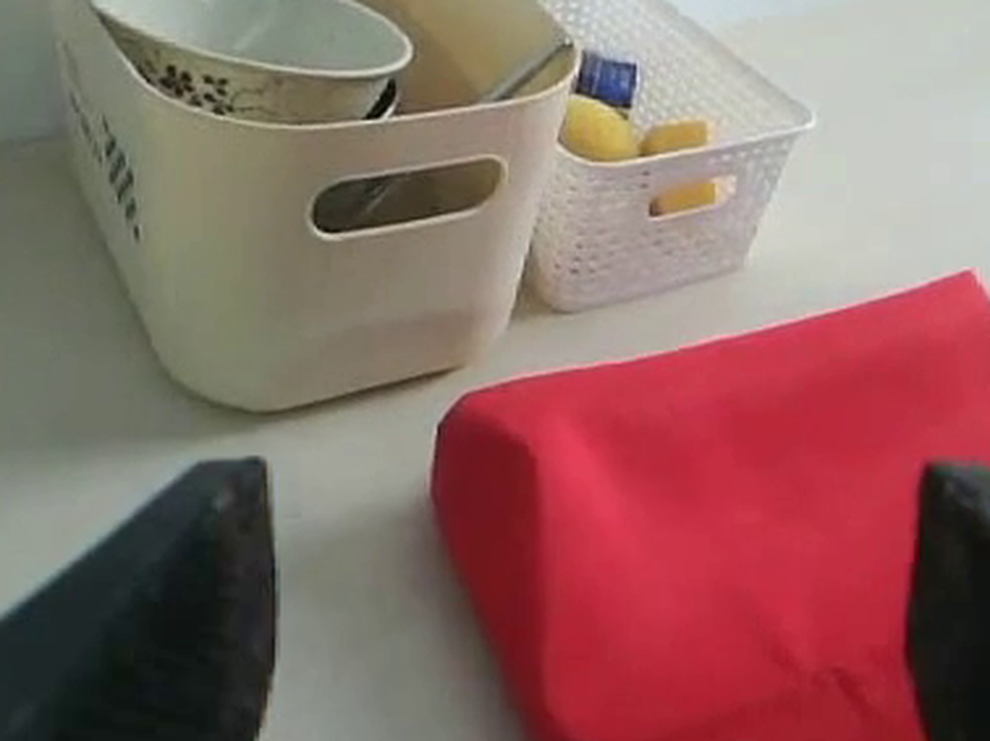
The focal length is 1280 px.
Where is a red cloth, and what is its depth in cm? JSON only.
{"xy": [679, 530], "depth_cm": 49.6}
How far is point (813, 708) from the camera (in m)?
0.44
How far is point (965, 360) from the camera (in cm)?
59.8
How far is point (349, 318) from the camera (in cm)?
49.8
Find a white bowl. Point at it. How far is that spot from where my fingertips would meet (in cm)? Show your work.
Where the fingertips would meet: at (607, 551), depth ≈ 12.0 cm
White bowl: at (265, 72), depth ≈ 45.6 cm
Ahead = object depth - fingertip depth = 45.6 - 12.0 = 33.6 cm
Right of the fingertips ≈ -11.6 cm
Down from the fingertips ≈ -8.0 cm
Distance = sqrt(ahead^2 + right^2 + down^2) = sqrt(33.6^2 + (-11.6)^2 + (-8.0)^2) = 36.4 cm
